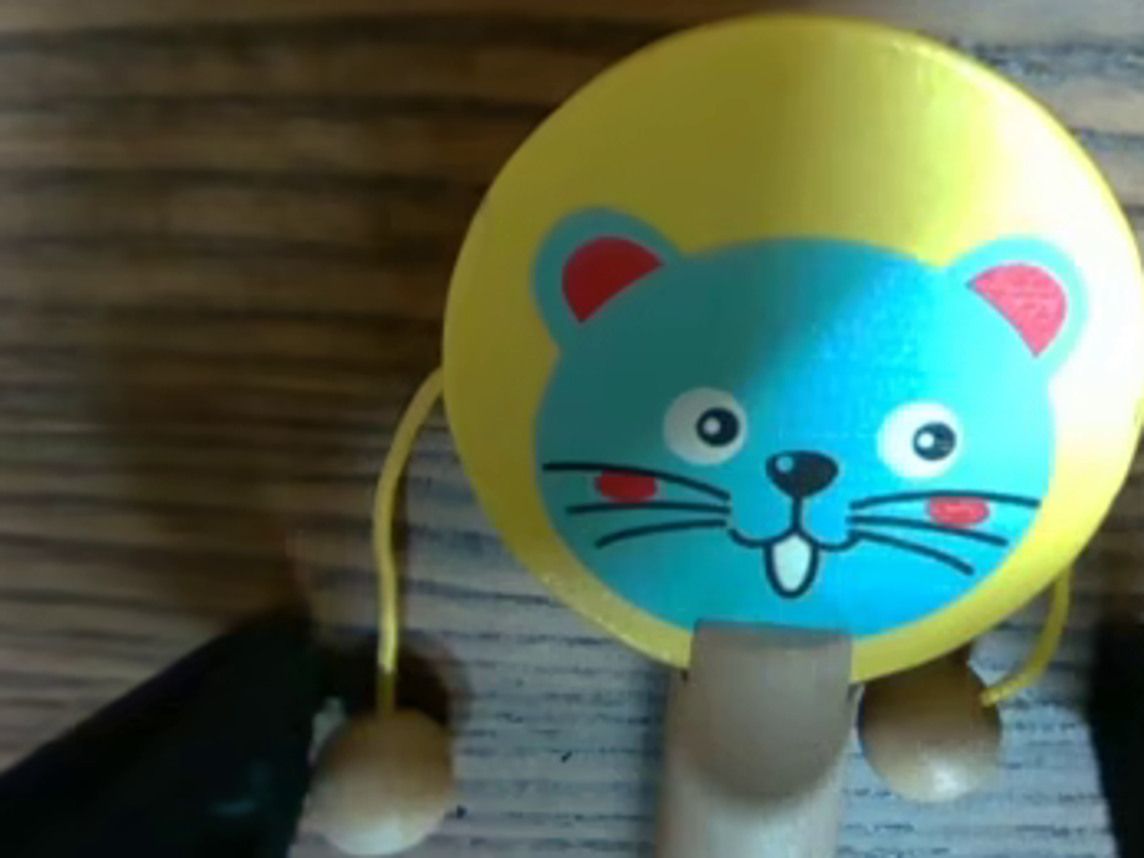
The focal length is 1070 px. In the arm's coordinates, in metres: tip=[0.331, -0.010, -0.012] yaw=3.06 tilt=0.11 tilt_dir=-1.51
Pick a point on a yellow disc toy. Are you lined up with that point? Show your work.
Yellow disc toy: pixel (797, 392)
Where the gripper would land: (697, 661)
Error right in the image ≈ 0.006 m
Error up in the image ≈ 0.032 m
Image right, in the arm's axes = (cos(yaw), sin(yaw)) = (cos(3.06), sin(3.06)) = (-0.997, 0.082)
Image up, in the arm's axes = (-sin(yaw), cos(yaw)) = (-0.082, -0.997)
Move = error right · image right + error up · image up = 0.006 · (-0.997, 0.082) + 0.032 · (-0.082, -0.997) = (-0.009, -0.031) m
Goal = tip + move = (0.331, -0.010) + (-0.009, -0.031) = (0.322, -0.041) m
Distance to move = √((-0.009)² + (-0.031)²) = 0.032 m
Lined up (within 0.02 m)? 0.032 ≥ 0.02, so no
